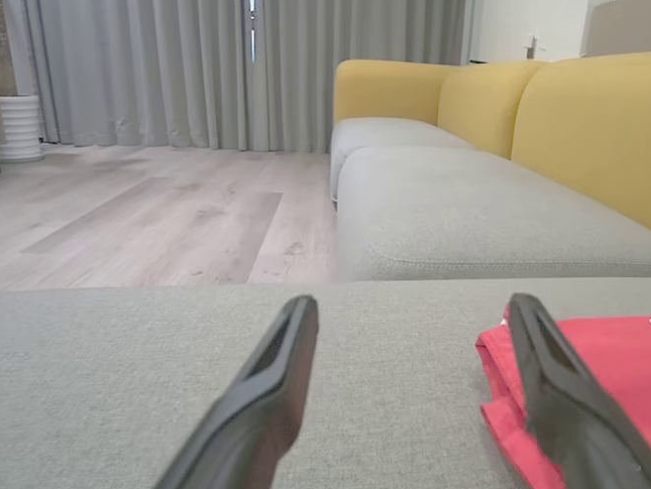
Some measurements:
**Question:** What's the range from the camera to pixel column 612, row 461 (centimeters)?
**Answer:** Roughly 5.6 centimeters.

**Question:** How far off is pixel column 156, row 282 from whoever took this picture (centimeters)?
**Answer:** It's 142.4 centimeters away.

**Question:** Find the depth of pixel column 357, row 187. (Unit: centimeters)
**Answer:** Roughly 110.5 centimeters from the viewpoint.

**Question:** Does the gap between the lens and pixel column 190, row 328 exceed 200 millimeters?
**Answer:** Yes

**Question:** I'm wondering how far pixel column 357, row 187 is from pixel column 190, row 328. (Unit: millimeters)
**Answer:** Roughly 763 millimeters in a straight line.

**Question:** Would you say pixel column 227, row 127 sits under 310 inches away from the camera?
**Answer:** Yes

